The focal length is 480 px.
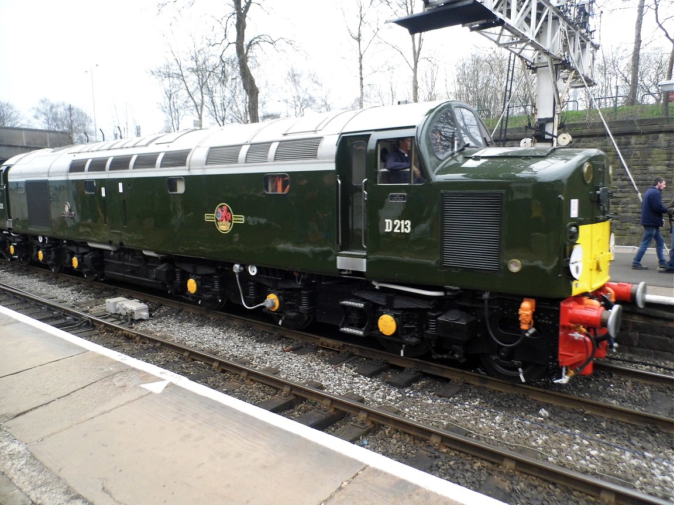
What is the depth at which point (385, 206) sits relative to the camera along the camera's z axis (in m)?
5.84

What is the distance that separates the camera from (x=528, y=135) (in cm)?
1753

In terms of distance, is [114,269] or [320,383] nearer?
[320,383]

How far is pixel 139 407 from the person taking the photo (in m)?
4.99

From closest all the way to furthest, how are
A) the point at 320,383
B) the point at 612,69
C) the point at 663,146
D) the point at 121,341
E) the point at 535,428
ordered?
the point at 535,428, the point at 320,383, the point at 121,341, the point at 663,146, the point at 612,69

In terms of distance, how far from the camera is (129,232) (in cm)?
994

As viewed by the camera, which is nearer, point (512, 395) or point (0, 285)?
point (512, 395)

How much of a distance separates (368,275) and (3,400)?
14.3 feet

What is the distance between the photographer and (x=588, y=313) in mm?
4879

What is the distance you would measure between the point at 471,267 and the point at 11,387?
5480 mm

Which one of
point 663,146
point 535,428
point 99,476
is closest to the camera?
point 99,476

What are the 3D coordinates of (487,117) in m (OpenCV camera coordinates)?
(8.02, -7.21, 25.66)

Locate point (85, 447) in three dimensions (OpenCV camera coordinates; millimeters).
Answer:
(-2210, 1716, 4238)

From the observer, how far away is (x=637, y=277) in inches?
364

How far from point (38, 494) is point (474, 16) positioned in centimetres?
1065

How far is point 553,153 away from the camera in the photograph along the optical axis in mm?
5137

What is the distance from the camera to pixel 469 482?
3920 mm

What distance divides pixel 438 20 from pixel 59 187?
32.1 ft

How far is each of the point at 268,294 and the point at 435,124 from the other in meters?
3.88

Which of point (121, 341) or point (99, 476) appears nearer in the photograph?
point (99, 476)

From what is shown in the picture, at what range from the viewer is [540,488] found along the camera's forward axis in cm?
380

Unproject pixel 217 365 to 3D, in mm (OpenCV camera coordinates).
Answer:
(-1629, 1534, 6562)

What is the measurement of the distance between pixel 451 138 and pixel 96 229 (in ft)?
27.8
